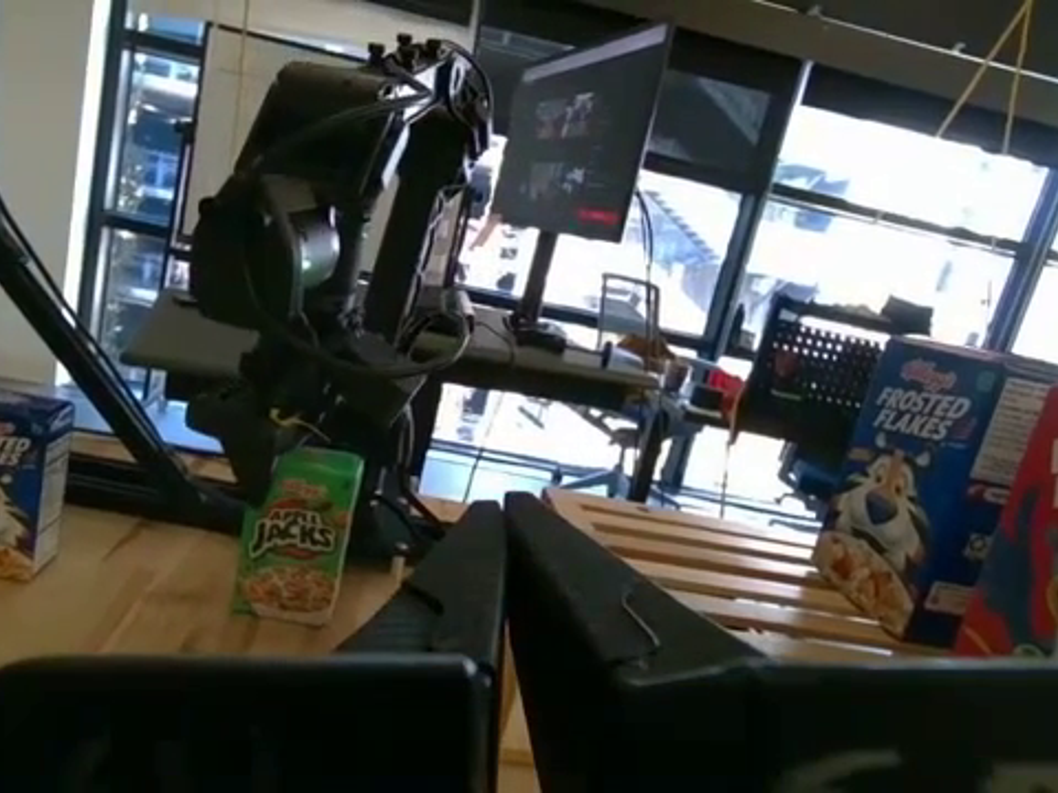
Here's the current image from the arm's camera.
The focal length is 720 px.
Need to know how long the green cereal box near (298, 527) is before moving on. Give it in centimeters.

12.7 centimeters

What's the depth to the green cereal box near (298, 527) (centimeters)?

50.4 centimeters

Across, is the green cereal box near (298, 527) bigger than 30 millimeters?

yes

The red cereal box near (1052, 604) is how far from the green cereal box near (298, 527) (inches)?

16.0 inches

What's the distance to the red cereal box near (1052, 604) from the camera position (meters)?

0.230 meters

